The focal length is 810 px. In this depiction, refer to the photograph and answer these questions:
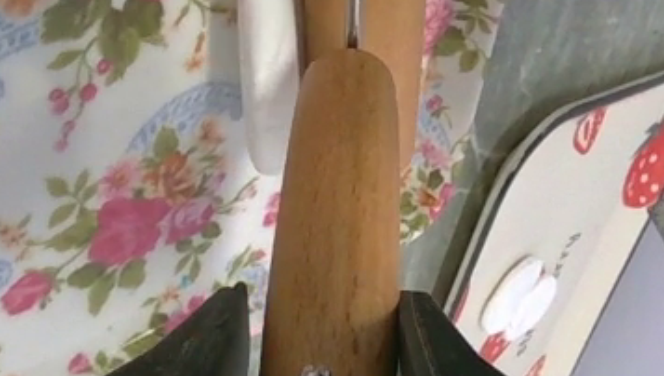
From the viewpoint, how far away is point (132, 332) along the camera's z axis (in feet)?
0.818

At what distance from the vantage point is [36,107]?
18.3cm

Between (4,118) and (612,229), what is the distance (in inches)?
19.02

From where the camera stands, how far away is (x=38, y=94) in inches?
7.17

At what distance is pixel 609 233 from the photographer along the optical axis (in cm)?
57.4

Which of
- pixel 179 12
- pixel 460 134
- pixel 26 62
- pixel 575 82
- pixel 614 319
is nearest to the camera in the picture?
pixel 26 62

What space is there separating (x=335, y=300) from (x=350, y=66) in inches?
2.28

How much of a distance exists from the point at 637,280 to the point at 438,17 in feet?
1.496

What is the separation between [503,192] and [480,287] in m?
0.092

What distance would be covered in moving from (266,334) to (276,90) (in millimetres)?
95

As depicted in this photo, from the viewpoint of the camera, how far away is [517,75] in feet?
1.157

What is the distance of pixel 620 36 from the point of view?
415mm

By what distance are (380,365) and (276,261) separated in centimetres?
2.6

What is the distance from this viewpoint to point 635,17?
0.415 metres

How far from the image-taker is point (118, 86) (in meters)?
0.197

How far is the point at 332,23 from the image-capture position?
0.628ft

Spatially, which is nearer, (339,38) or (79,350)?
(339,38)

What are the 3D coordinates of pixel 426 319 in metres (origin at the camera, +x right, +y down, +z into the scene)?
(0.015, 0.020, 0.123)

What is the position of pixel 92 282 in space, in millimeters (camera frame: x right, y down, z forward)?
(-67, 26, 226)

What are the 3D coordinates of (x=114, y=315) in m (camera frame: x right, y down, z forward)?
(-0.064, 0.038, 0.240)

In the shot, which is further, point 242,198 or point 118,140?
point 242,198

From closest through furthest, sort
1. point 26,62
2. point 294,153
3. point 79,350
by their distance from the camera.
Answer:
point 294,153 < point 26,62 < point 79,350

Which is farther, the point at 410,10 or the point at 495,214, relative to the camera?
the point at 495,214
